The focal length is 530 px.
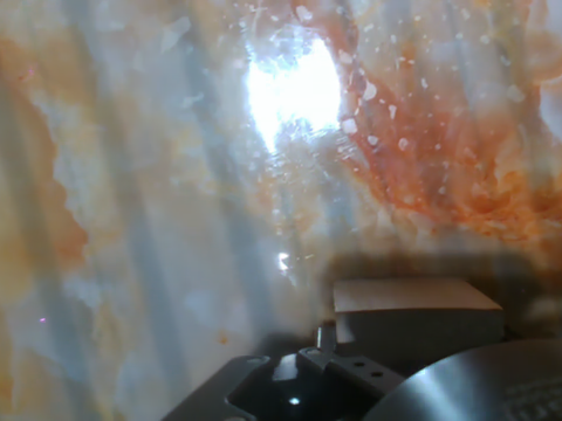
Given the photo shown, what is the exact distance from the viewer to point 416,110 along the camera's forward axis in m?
0.233

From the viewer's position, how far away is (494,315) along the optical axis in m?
0.164

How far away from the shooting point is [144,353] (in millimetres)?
250

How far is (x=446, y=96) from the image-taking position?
232 millimetres

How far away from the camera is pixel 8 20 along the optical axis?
245 millimetres

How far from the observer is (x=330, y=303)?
0.791ft

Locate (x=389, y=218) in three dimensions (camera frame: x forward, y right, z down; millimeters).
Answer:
(237, 49, 3)

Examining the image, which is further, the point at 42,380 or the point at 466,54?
the point at 42,380

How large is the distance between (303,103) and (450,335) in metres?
0.122

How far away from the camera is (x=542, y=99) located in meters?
0.228

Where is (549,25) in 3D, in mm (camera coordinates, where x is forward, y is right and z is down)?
(226, 118, -82)

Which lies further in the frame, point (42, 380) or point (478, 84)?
point (42, 380)

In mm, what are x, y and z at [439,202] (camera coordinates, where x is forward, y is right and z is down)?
(235, 72, -3)

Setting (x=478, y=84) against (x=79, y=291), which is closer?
(x=478, y=84)

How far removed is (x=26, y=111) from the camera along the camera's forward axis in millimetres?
247

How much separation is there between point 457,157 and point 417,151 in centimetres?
1.8

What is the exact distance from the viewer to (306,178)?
23.9 centimetres

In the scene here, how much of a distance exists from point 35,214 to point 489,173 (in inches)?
8.11

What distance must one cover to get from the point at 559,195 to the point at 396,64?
0.094m

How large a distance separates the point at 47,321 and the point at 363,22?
0.197 meters

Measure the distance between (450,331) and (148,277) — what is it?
14.1 centimetres
